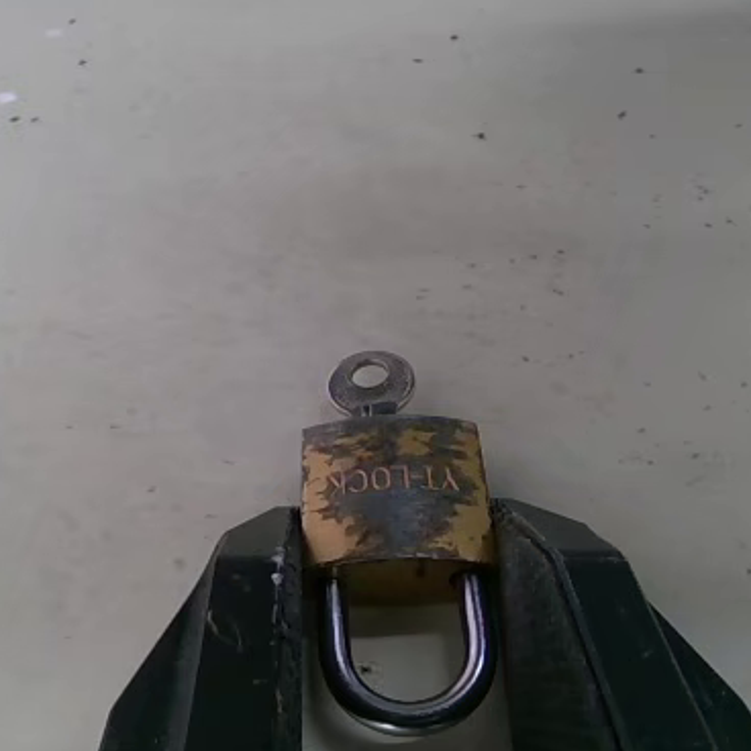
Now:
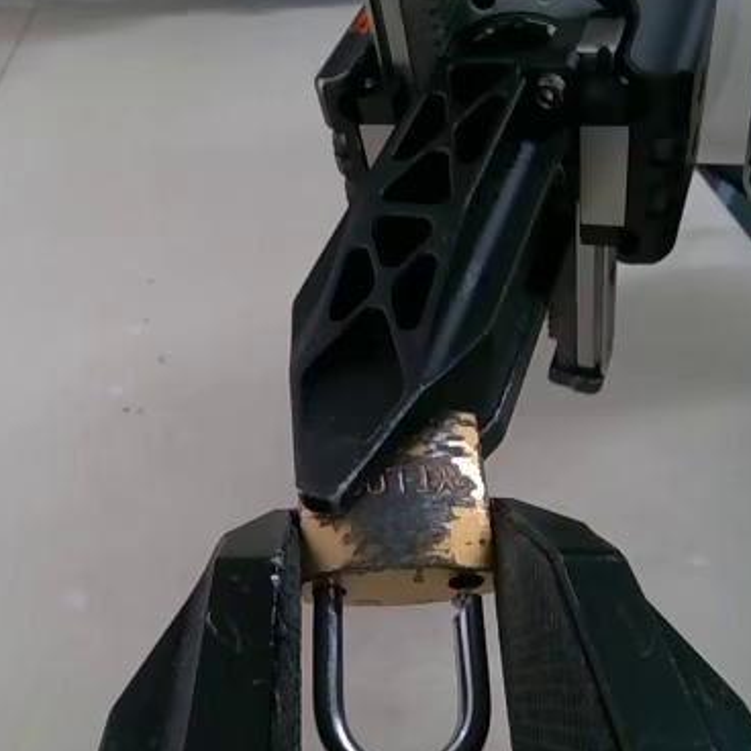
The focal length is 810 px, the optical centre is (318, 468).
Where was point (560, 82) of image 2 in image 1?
moved
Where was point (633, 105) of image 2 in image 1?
moved
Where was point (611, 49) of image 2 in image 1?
moved
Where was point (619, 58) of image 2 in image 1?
moved
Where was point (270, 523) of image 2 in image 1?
on the gripper
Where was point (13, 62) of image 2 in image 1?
out of view
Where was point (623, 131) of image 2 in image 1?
out of view
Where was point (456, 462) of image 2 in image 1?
moved
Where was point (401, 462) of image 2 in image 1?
moved
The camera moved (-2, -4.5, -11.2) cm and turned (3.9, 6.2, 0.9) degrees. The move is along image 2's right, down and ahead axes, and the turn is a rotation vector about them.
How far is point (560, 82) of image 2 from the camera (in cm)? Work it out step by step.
Match in image 1: it moved, so can't triangulate
Depth ≈ 11.8 cm
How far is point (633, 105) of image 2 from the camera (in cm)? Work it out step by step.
Match in image 1: it moved, so can't triangulate
Depth ≈ 11.8 cm
